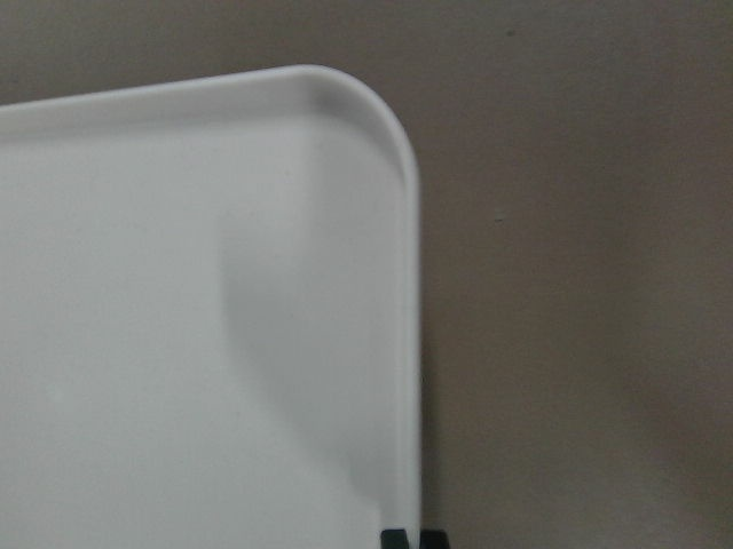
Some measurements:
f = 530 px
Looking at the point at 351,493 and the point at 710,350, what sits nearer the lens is the point at 351,493.
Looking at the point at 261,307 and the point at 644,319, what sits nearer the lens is the point at 261,307.
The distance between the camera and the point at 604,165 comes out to 264 mm.
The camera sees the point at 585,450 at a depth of 286 mm.
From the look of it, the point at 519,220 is 279 mm from the camera.
